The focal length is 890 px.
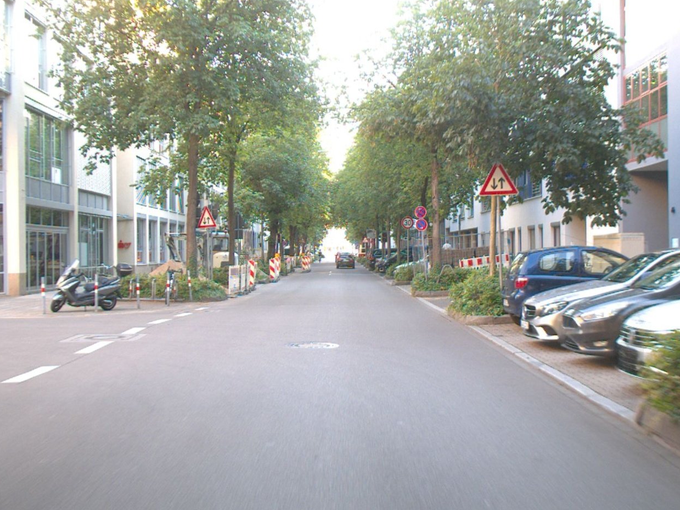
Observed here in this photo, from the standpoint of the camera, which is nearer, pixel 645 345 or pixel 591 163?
pixel 645 345

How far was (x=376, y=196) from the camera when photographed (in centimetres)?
5366

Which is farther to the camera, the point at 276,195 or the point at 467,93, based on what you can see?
the point at 276,195

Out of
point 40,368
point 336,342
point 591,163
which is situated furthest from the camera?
point 591,163

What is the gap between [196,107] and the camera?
99.4 ft

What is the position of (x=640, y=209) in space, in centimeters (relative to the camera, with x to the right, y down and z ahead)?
(983, -140, 2891)

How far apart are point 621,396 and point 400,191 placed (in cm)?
4246

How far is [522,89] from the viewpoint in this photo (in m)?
19.3

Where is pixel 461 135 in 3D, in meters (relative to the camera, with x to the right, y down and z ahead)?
(2.69, -2.50, 19.47)

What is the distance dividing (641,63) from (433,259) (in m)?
13.1

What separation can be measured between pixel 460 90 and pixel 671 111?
403 inches

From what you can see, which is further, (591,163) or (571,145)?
(591,163)

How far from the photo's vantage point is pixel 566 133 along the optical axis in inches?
717

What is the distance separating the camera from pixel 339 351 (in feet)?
43.2

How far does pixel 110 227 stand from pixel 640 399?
37029mm

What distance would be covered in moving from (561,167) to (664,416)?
1358cm

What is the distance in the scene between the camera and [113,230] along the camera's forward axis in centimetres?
4298

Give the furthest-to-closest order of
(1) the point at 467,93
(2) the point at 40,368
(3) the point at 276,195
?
(3) the point at 276,195, (1) the point at 467,93, (2) the point at 40,368

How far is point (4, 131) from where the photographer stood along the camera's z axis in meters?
30.1

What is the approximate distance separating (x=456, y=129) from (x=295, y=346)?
24.7 ft

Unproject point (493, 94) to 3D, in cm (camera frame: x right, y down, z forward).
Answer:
(309, -309, 1779)

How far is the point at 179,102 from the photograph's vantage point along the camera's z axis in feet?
84.9

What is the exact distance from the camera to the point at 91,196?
40069 mm
